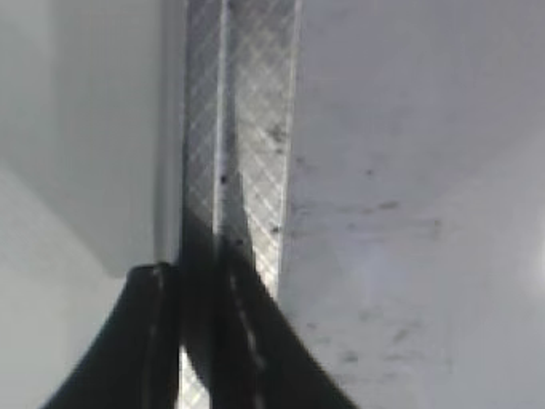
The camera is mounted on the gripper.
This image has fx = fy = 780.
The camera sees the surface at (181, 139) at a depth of 11.6 centimeters.
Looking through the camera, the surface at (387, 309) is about 13.7 centimeters away.
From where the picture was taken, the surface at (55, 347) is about 12.9 centimeters away.
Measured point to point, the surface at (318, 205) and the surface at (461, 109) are 2.6 centimeters apart.
